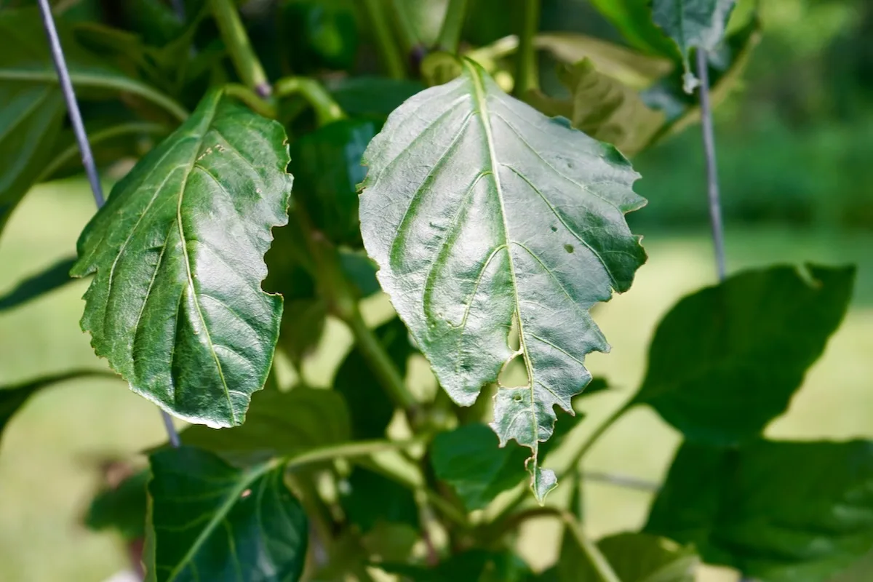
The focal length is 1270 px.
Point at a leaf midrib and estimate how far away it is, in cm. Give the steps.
Pixel: (509, 253)
Edge pixels: (467, 61), (533, 463)
Size in the image = sqrt((533 - 467)**2 + (463 - 61)**2) = 407 px
Physical size ~ 12.1 cm
Depth = focal length * physical size / size in the image = 1270 * 12.1 / 407 = 37.8 cm
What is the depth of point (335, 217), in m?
0.416
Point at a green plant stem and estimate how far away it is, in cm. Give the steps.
Pixel: (311, 97)
Edge pixels: (280, 78), (343, 117)
Size in the image = sqrt((343 - 280)**2 + (117 - 78)**2) = 74 px
Physical size ~ 2.5 cm
Depth = focal length * physical size / size in the image = 1270 * 2.5 / 74 = 42.9 cm
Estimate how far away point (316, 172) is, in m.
0.415
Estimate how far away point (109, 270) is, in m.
0.357
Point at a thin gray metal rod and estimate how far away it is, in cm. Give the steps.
Pixel: (711, 164)
Edge pixels: (700, 49), (721, 279)
Size in the image = sqrt((721 - 700)**2 + (279 - 49)**2) = 231 px
Physical size ~ 8.6 cm
Depth = focal length * physical size / size in the image = 1270 * 8.6 / 231 = 47.3 cm
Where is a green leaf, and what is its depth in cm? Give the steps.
Pixel: (500, 245)
Edge pixels: (455, 81), (553, 486)
Size in the image = sqrt((553 - 455)**2 + (486 - 81)**2) = 417 px
Physical size ~ 11.6 cm
Depth = focal length * physical size / size in the image = 1270 * 11.6 / 417 = 35.3 cm
